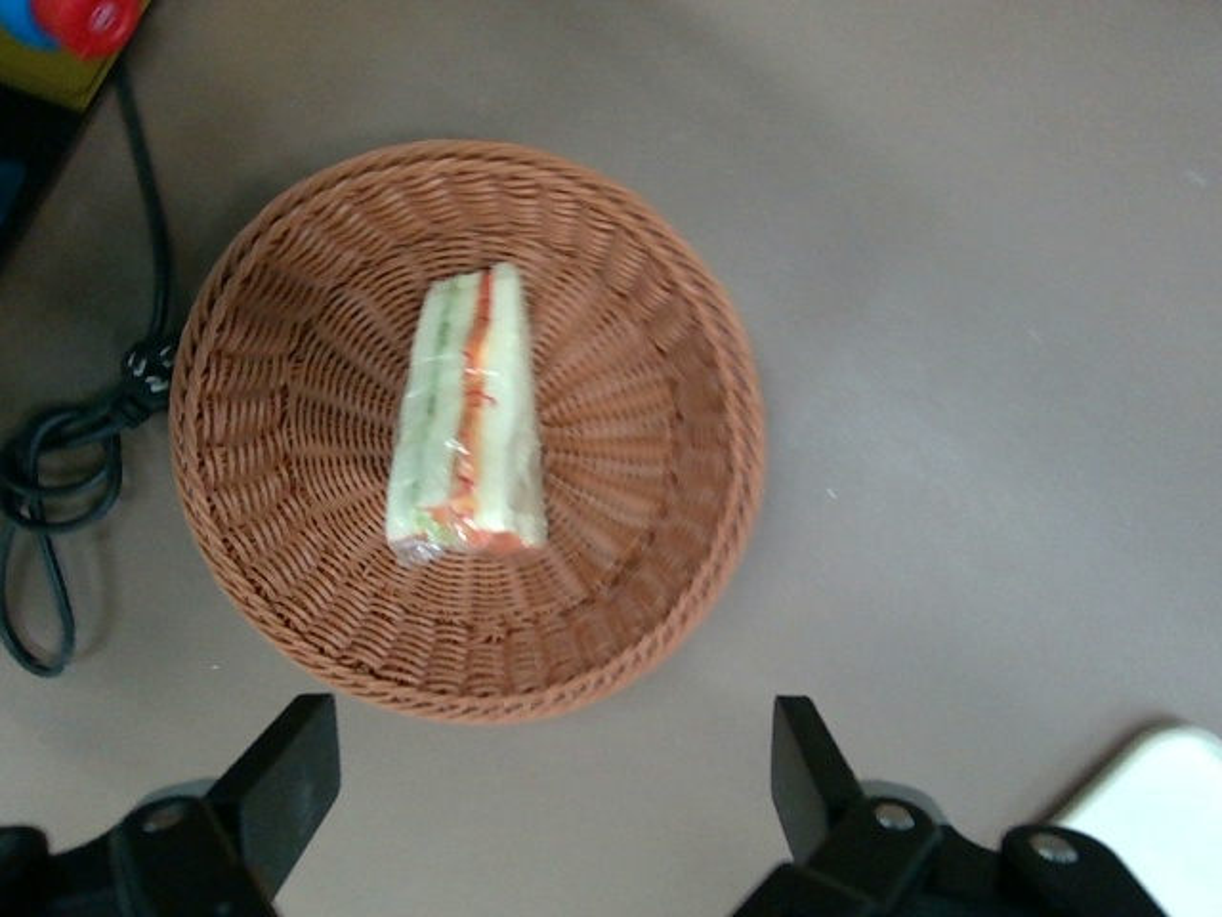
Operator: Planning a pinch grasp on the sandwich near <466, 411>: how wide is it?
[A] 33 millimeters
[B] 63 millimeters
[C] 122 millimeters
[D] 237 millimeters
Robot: B
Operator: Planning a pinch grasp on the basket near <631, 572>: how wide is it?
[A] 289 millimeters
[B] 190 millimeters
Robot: A
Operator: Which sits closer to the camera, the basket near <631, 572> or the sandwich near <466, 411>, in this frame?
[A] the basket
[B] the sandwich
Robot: B
